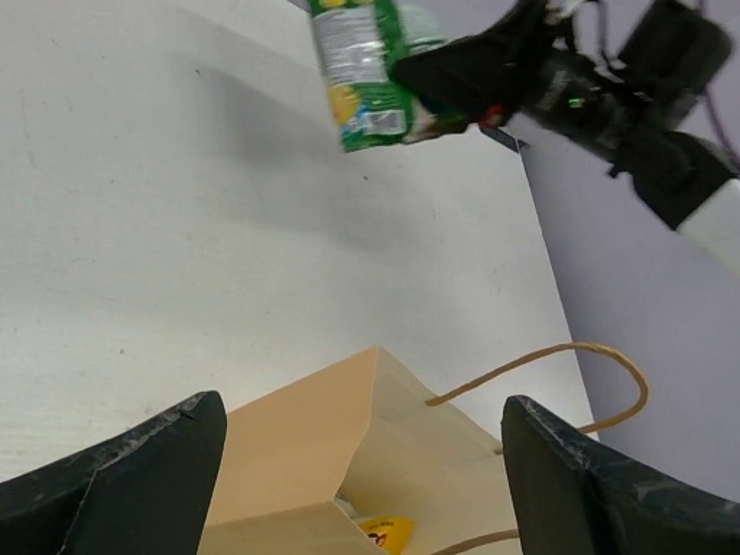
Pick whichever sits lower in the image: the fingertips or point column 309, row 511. point column 309, row 511
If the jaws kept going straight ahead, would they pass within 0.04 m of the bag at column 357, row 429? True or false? false
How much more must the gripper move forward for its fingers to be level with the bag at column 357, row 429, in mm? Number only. 46
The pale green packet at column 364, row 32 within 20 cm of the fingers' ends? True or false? false
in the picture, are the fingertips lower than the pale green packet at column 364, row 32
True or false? true
